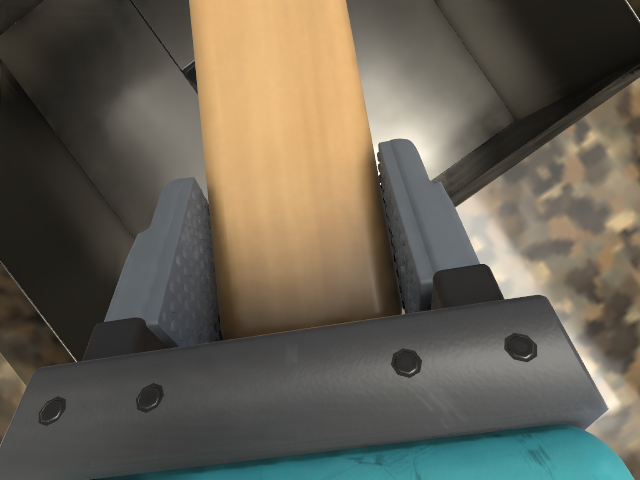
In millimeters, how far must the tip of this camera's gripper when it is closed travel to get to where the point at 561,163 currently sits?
122

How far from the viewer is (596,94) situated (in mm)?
197

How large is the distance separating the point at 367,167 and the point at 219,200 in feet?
0.152

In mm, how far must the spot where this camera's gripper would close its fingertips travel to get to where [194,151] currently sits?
259

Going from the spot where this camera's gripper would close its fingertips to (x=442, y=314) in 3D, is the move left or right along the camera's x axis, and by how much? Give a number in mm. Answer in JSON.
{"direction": "right", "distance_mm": 29}

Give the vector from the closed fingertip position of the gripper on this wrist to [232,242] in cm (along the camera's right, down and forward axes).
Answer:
(-1.8, 1.3, -1.6)

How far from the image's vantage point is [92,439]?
0.203ft

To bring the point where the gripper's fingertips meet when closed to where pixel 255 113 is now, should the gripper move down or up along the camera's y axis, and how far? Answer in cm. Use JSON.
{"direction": "up", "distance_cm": 2.8}

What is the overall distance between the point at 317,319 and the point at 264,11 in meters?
0.101

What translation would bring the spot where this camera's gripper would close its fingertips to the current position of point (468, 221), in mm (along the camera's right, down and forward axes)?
(74, 4, 41)

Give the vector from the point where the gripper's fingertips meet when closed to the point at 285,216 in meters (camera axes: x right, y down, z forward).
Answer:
(-0.003, 0.005, -0.016)

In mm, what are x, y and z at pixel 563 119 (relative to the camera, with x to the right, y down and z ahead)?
(123, -61, 194)

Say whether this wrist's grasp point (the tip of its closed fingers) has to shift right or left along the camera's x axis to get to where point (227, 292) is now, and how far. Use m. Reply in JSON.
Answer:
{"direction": "left", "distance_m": 0.020}

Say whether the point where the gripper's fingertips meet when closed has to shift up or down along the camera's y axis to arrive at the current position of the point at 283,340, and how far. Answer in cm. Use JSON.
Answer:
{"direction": "down", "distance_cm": 3.0}

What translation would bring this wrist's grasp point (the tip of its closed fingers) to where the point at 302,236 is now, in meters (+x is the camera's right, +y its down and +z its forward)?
(0.003, 0.011, -0.018)

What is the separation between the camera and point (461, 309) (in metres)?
0.066

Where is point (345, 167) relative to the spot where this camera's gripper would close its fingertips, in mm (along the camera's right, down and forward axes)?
(15, -9, -16)

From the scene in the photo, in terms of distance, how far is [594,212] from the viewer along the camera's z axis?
170mm

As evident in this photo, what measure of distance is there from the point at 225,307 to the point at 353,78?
8.1 cm

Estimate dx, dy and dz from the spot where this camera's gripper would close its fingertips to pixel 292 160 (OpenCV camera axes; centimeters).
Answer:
(-0.1, -1.2, -1.3)
